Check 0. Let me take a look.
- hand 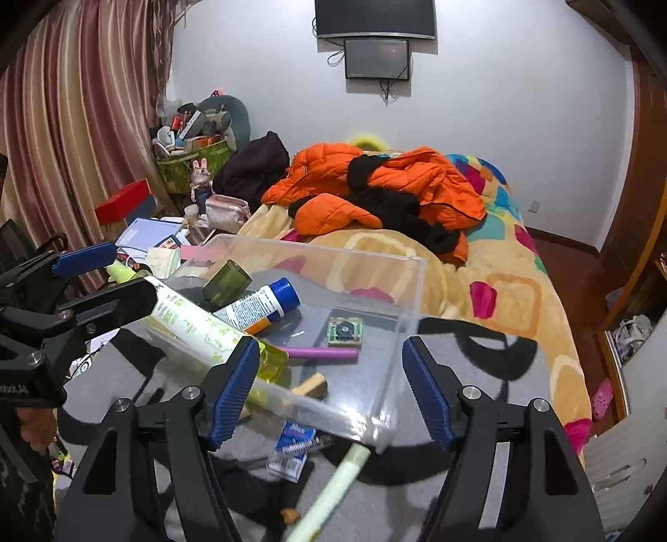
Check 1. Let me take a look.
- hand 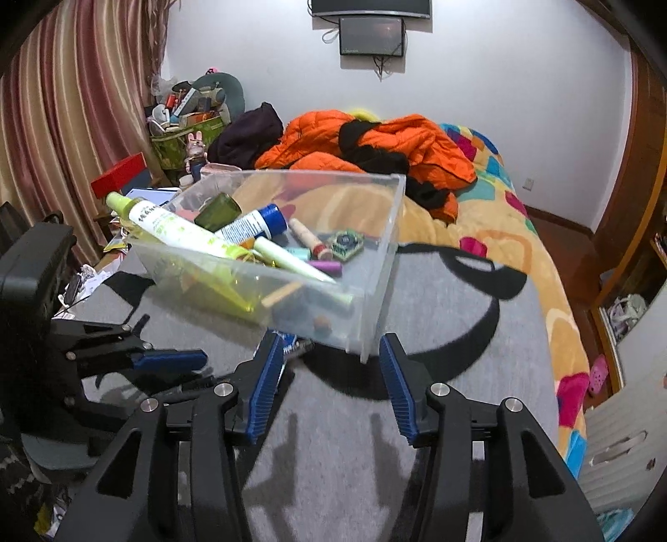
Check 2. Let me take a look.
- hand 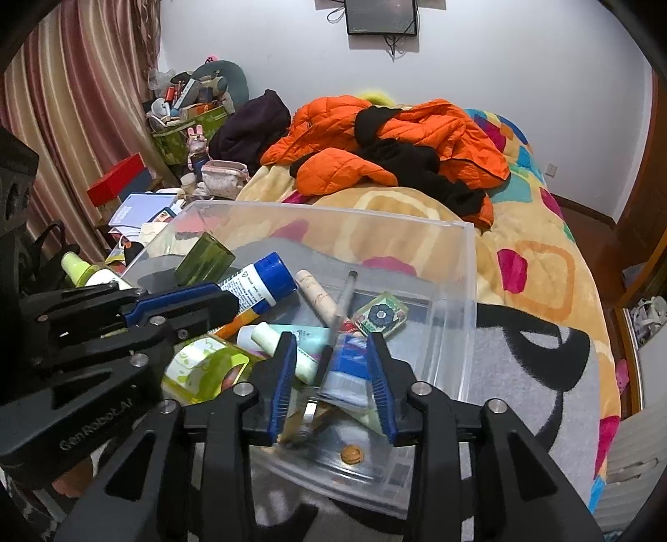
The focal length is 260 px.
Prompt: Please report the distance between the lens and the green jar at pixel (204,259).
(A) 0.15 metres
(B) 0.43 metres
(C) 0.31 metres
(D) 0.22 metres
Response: D

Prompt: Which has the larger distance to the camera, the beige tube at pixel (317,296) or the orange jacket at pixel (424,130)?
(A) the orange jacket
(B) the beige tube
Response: A

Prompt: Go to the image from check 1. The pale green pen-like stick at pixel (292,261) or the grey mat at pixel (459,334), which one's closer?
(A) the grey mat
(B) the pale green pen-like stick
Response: A

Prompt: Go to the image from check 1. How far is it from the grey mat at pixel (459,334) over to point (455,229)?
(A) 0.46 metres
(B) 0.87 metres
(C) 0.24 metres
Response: A

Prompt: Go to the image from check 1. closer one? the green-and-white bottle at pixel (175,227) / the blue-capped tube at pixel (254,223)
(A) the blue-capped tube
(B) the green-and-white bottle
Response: B

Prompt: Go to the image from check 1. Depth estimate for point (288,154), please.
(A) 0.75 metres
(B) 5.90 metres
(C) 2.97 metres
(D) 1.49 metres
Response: A

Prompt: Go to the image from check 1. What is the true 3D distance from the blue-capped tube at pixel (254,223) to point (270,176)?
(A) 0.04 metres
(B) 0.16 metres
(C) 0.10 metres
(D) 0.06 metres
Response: D

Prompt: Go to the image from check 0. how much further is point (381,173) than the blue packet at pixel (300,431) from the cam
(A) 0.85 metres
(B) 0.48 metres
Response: B

